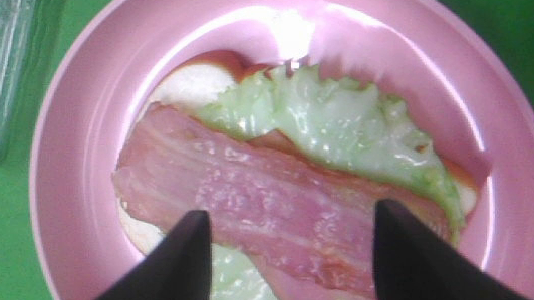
Along the camera's viewing axis, the plate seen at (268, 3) is 20.3 centimeters out.
In the left-right direction, the plate is displaced from the claw by 0.4 centimeters left.
The up/down offset of the plate from the tool axis, in the gripper frame, is 4.1 centimeters up.
